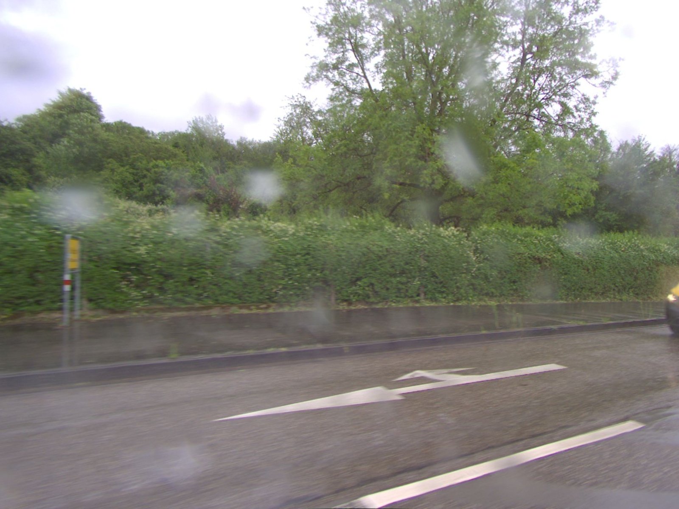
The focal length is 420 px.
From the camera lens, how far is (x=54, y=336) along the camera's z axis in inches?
365

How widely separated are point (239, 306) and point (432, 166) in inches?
367

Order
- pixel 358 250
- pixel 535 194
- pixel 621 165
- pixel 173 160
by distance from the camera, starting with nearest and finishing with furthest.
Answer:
pixel 358 250
pixel 535 194
pixel 621 165
pixel 173 160

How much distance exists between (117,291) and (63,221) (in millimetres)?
1825

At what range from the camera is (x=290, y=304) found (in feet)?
36.9

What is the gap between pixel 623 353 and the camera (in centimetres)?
677

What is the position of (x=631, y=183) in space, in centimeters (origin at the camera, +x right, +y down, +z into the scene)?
(1522, -354, 2095)

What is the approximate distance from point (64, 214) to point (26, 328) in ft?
8.00

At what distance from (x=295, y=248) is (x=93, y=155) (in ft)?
172

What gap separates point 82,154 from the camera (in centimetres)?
5361

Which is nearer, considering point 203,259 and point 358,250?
point 203,259

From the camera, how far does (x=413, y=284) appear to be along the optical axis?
12573 mm

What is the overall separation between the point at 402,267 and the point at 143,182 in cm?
4138

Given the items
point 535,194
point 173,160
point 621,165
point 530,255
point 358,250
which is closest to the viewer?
point 358,250

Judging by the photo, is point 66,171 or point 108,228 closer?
point 108,228

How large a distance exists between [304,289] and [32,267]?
598 cm

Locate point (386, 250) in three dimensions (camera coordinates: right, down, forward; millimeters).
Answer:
(1422, -119, 12429)

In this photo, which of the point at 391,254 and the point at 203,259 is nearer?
the point at 203,259

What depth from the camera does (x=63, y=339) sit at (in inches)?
367

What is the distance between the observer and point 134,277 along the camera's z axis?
32.6 ft

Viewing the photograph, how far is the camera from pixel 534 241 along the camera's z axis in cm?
1463

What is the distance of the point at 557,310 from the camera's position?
14635 mm

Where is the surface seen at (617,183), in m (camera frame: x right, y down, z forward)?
(15.03, -3.72, 21.82)
